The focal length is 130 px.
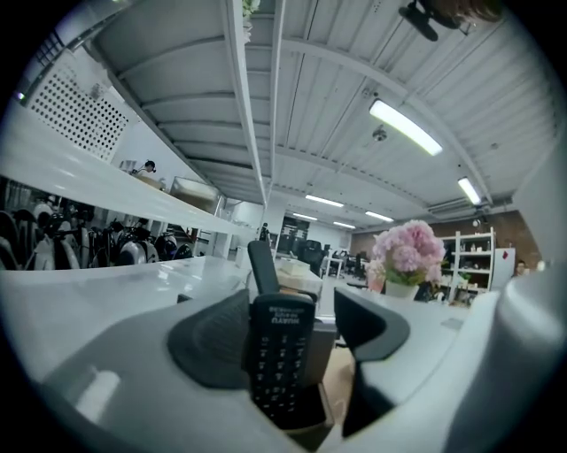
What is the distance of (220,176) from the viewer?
3.443 feet

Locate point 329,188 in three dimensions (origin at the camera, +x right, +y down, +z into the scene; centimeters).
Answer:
(117.2, -108.6, 391.5)

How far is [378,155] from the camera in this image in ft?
6.884

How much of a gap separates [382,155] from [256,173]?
2.501m

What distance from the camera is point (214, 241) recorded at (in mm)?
1665

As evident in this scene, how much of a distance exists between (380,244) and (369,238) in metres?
5.497

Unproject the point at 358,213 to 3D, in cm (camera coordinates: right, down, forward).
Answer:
(245.4, -39.0, 453.9)

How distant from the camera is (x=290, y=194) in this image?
4.451m

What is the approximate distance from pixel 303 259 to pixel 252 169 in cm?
200.3

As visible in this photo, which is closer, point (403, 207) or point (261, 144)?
point (261, 144)

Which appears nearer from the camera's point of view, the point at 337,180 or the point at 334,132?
the point at 334,132

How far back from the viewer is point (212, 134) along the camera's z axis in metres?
0.556

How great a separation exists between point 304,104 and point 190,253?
2.474 m

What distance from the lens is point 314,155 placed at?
2612 mm

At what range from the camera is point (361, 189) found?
11.414 feet

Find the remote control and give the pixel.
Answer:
(280, 354)

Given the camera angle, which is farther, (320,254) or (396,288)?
(320,254)

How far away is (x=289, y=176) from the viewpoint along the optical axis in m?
3.724
